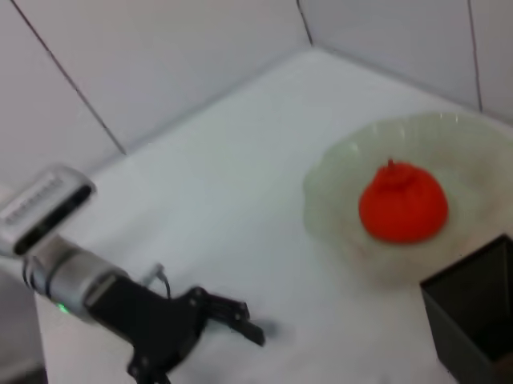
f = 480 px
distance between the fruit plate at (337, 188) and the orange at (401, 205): 9.2 cm
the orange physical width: 8.2 cm
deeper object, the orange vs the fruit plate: The fruit plate
